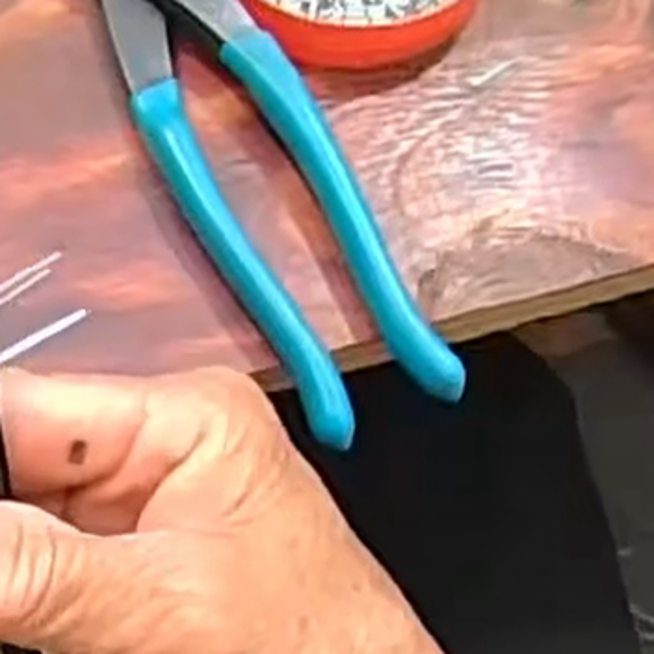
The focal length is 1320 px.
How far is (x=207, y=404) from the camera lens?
0.241 m

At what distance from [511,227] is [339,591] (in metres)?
0.140

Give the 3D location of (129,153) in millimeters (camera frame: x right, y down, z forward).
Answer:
(-50, -44, 334)

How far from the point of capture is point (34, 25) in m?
0.349

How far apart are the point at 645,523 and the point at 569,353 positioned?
172 millimetres

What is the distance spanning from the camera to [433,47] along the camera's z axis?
360mm

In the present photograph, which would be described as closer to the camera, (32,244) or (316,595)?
(316,595)

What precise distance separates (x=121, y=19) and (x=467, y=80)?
0.299 feet

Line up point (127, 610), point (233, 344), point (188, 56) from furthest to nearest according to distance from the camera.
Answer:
1. point (188, 56)
2. point (233, 344)
3. point (127, 610)

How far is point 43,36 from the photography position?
1.141ft

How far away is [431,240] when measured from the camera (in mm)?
336

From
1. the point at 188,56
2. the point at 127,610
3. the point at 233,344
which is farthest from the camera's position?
the point at 188,56

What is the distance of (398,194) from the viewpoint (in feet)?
1.119

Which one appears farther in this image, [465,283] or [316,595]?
[465,283]

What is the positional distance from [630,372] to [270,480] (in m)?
1.065

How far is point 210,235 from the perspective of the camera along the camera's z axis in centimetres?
32.0

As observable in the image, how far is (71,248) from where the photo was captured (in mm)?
321

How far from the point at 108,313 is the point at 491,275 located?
0.309ft

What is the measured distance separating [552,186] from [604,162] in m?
0.016

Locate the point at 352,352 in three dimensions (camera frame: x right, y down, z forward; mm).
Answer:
(6, 6, 319)

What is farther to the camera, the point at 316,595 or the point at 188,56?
the point at 188,56

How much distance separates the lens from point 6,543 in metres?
0.211

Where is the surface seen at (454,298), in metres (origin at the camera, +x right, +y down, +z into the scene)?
(0.030, -0.007, 0.328)
